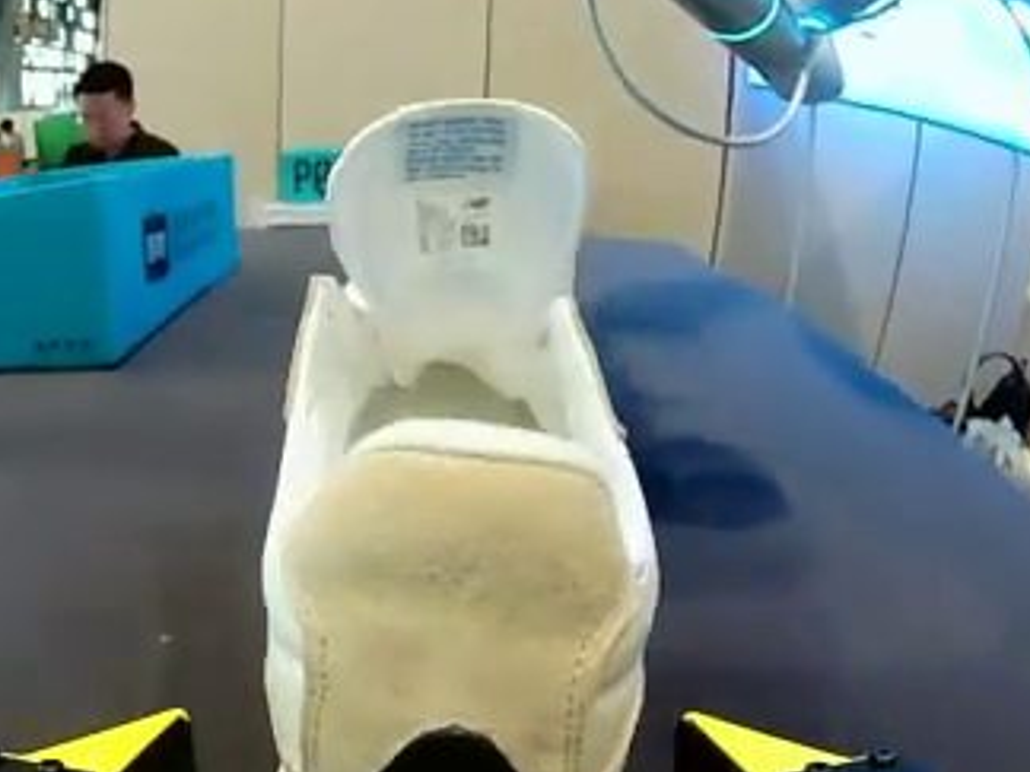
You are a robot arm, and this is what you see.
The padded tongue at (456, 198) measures 74 mm across.
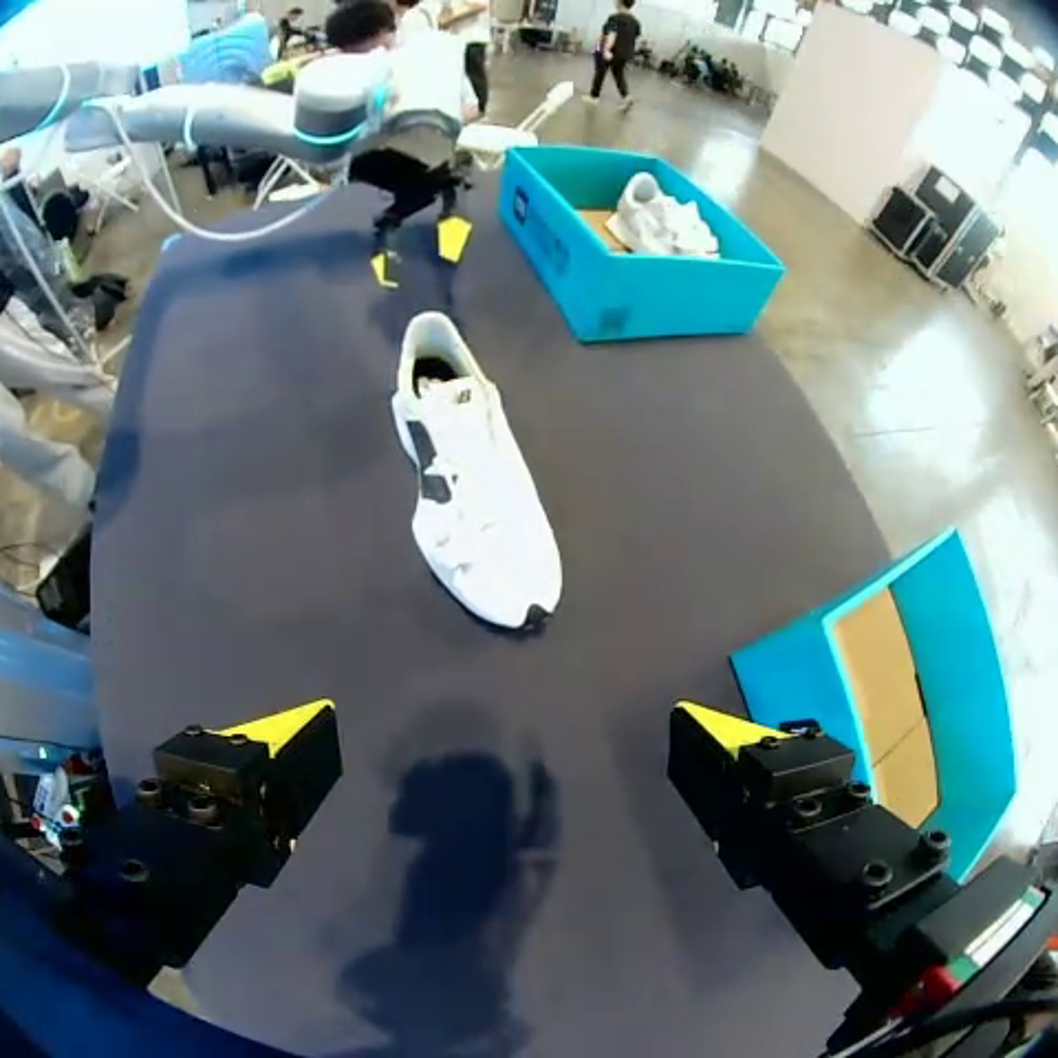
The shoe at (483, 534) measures 93 mm across.
